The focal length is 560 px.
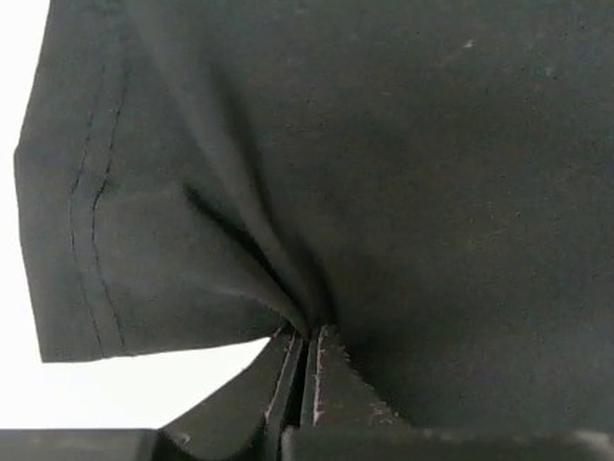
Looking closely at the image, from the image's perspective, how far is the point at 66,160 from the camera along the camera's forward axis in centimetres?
15.4

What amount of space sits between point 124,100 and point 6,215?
53 millimetres

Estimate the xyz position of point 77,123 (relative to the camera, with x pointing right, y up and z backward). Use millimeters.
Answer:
(-61, 28, -152)

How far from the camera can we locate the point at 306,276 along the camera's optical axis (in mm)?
141

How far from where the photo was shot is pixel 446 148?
0.130 meters

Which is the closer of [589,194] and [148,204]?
[589,194]

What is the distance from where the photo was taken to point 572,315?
0.131 meters

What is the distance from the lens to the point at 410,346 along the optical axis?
0.143 metres

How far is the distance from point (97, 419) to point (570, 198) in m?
0.154

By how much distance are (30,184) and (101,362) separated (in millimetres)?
57

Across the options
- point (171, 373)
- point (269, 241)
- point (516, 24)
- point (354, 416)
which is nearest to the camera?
point (354, 416)

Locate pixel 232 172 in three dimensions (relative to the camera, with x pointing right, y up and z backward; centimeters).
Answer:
(-1.8, 1.4, -14.0)

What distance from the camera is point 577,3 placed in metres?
0.117

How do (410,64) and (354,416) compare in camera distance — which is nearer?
(354,416)

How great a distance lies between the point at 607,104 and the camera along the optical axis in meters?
0.120

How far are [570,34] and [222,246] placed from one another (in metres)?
0.092

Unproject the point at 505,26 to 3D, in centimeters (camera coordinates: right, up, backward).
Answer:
(4.2, 4.3, -12.0)

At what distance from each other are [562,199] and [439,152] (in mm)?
30

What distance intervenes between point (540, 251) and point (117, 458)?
11.5 centimetres

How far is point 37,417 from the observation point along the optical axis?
0.186 m

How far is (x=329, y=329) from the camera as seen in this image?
0.135 meters

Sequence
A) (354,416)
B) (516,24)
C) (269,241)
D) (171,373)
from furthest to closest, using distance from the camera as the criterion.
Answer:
1. (171,373)
2. (269,241)
3. (516,24)
4. (354,416)
